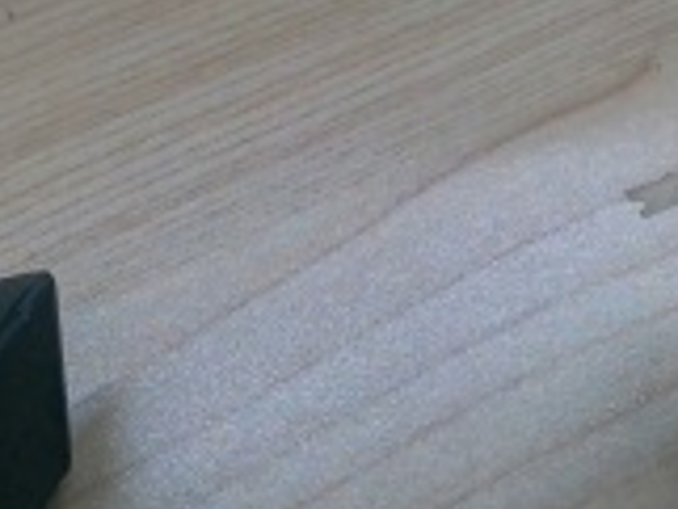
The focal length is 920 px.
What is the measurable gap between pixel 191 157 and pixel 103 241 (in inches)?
0.67

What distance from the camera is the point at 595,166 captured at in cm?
12.6

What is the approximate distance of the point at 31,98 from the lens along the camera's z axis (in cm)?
12.9

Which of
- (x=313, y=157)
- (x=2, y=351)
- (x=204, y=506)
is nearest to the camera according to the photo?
(x=2, y=351)

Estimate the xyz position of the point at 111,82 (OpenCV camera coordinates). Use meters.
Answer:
(-0.033, -0.025, 0.131)

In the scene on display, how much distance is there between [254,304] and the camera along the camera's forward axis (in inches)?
4.50

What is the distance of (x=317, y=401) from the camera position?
4.25 inches

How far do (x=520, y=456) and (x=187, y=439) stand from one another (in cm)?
3.9

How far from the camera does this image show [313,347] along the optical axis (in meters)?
0.112

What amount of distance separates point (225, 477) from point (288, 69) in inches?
2.37

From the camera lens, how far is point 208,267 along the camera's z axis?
0.116 meters

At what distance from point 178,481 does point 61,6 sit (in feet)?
0.250

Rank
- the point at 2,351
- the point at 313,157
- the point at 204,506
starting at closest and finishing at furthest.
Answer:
the point at 2,351, the point at 204,506, the point at 313,157

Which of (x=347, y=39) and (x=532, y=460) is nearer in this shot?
(x=532, y=460)

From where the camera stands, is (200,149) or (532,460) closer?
(532,460)

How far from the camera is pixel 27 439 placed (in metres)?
0.079

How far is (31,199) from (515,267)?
2.53 inches

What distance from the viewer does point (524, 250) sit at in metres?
0.119

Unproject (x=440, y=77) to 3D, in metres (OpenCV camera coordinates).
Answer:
(0.014, -0.025, 0.133)

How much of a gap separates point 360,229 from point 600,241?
31 mm

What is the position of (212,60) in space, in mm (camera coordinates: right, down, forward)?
(-19, -28, 133)

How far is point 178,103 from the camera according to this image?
0.130 m

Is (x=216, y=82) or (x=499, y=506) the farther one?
(x=216, y=82)
